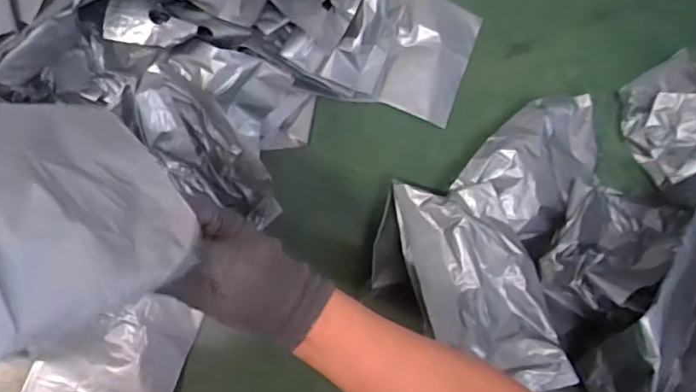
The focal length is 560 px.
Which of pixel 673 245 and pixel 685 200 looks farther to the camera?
pixel 685 200

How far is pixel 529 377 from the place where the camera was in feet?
1.82

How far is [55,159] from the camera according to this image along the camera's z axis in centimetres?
32.3

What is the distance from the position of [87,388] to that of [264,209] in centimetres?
26.1

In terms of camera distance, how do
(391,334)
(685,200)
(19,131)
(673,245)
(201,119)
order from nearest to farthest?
(19,131), (391,334), (201,119), (673,245), (685,200)

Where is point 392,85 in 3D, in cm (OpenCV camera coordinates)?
(5.0, -12.5, 64.9)

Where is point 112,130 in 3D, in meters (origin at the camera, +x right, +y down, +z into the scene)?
(-0.158, -0.044, 0.371)

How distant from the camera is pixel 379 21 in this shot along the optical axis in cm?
62.8

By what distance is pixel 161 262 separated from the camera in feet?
1.10

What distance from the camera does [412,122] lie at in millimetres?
656

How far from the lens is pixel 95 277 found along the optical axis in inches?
11.95

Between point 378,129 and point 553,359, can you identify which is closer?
point 553,359

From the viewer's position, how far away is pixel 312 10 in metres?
0.57

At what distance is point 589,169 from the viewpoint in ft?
2.17

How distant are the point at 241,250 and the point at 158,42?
0.24 m

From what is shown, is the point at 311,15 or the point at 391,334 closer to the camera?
the point at 391,334

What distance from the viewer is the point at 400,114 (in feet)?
2.16

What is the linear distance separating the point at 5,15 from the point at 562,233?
576mm

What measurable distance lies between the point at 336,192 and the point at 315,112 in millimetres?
95

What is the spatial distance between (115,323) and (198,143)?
8.12 inches

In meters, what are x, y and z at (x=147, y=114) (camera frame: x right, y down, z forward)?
(-0.166, -0.068, 0.462)

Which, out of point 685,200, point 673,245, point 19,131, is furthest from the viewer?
point 685,200

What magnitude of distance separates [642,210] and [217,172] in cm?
49.2
